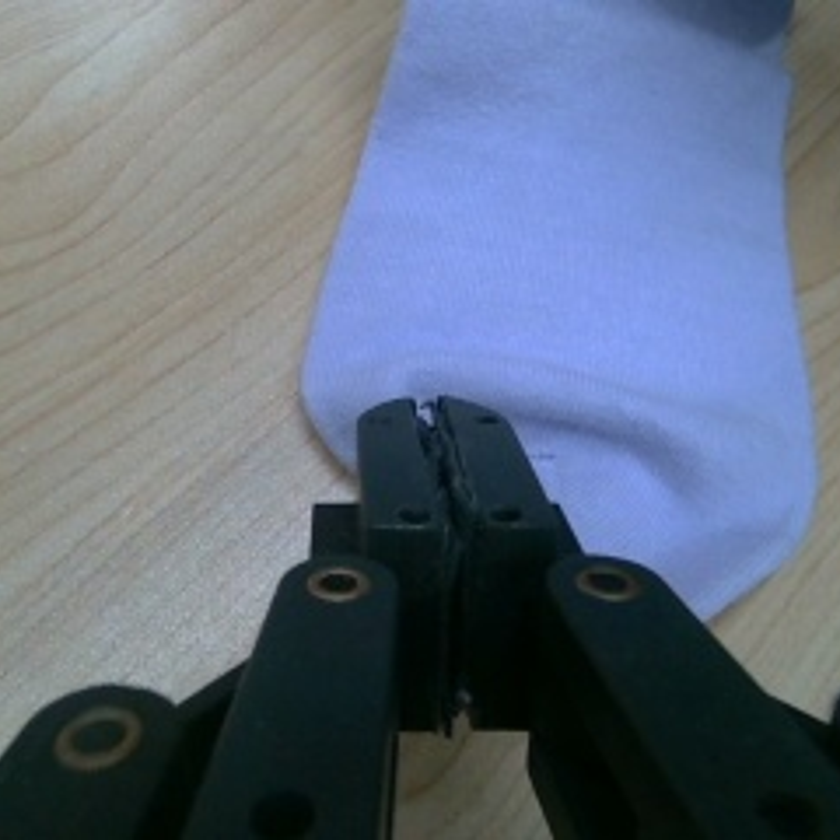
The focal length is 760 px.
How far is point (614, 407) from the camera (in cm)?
10.1
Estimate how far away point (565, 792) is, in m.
0.068
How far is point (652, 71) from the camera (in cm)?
15.4
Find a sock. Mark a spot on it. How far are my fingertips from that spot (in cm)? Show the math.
Where the fingertips would meet: at (411, 470), depth ≈ 11.4 cm
Sock: at (554, 288), depth ≈ 13.0 cm
Ahead = object depth − fingertip depth = 13.0 − 11.4 = 1.6 cm
Right of the fingertips ≈ 2.6 cm
Down from the fingertips ≈ -3.0 cm
Straight-line distance = √(ahead² + right² + down²) = √(1.6² + 2.6² + (-3.0)²) = 4.3 cm
